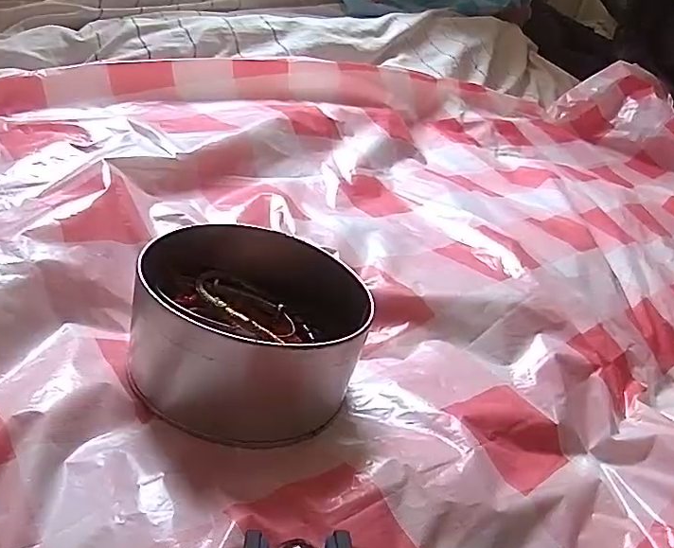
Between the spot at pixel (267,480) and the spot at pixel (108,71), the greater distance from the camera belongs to the spot at pixel (108,71).
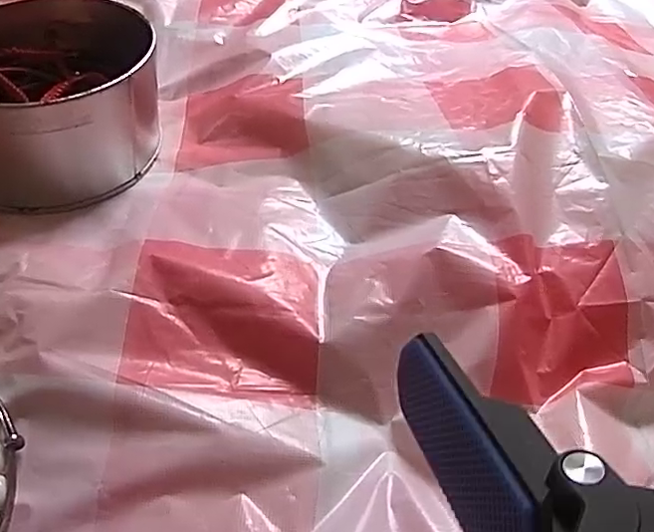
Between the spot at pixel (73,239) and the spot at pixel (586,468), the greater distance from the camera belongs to the spot at pixel (73,239).
